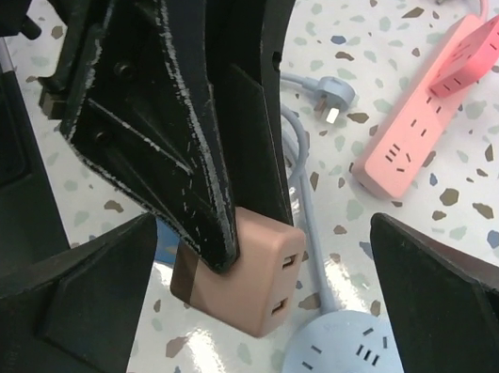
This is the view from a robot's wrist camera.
Query: If every pixel's x is replaced by image width minus x, does the round light-blue socket hub at 344,370 then sit to the left or right of the pink power strip at 428,130?
Result: right
Query: Someone named the side of the round light-blue socket hub at 344,370 that the pink power strip at 428,130 is on and got it right. Which side did they name, right or left?
Result: right
